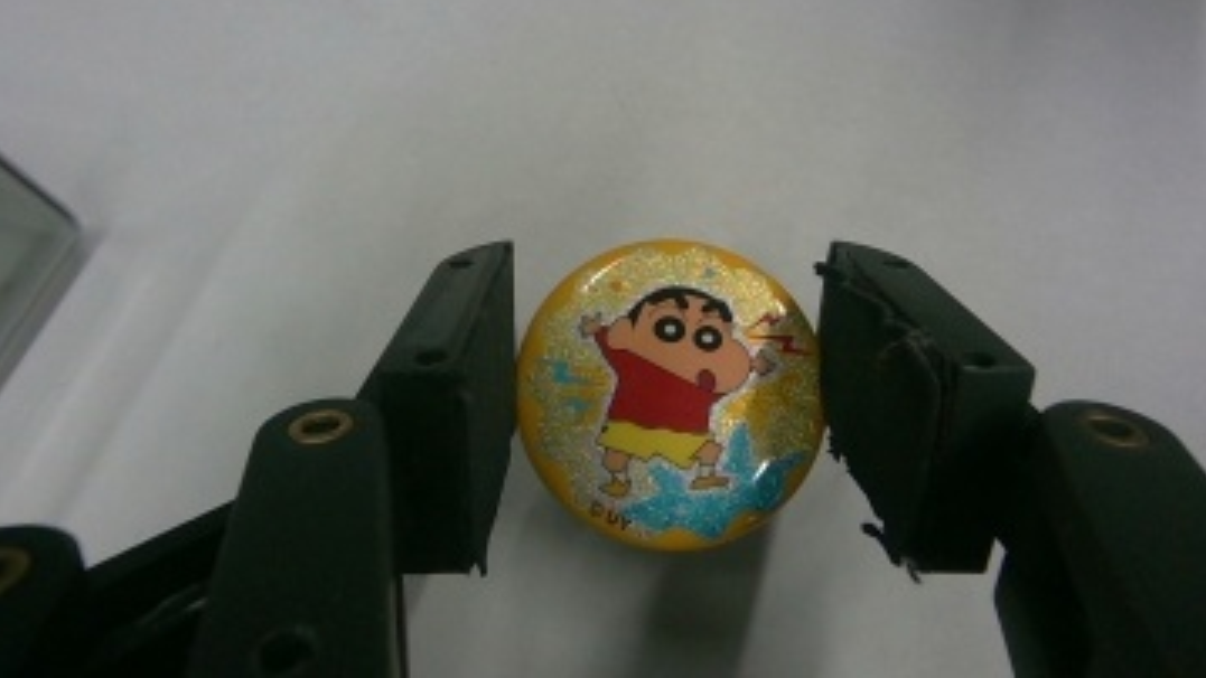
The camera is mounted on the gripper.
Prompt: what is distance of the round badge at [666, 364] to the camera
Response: I'd say 8.9 centimetres.

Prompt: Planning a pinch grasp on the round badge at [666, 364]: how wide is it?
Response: Roughly 3.7 centimetres.

